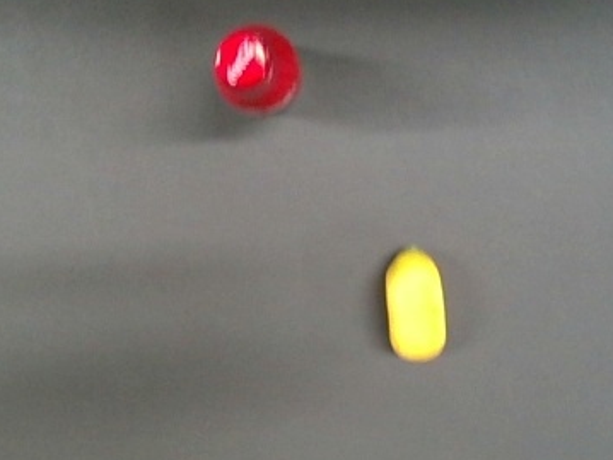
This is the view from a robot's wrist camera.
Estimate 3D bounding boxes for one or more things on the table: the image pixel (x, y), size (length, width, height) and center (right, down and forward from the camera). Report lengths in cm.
1. red round object: [256, 67]; [4.2, 3.9, 17.4]; [-2.5, -9.5, 41.8] cm

